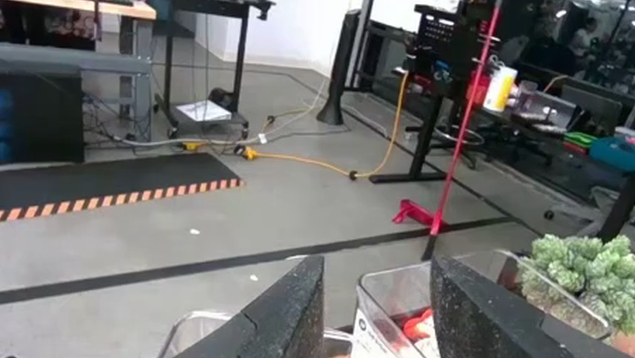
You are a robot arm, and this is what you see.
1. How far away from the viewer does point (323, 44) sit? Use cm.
513.0
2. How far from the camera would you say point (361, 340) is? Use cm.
43.6
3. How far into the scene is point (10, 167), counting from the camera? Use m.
2.413
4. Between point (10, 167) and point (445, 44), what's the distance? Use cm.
240.6
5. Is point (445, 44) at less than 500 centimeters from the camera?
yes
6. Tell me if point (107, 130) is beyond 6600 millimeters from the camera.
no
